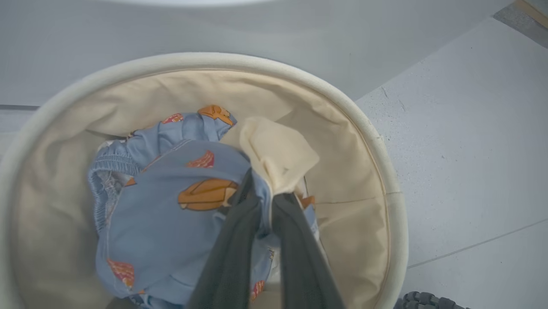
(1) Could you estimate how far the spot at column 284, row 55 is from the camera? Tell me briefly.
Solution: 18.8 cm.
